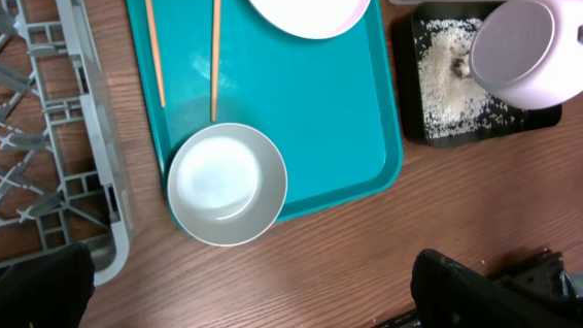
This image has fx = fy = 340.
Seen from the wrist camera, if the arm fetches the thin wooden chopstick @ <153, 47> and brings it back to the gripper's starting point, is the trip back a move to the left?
no

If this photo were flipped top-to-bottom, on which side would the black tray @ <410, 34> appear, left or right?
right

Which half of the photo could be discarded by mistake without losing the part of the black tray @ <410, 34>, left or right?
left

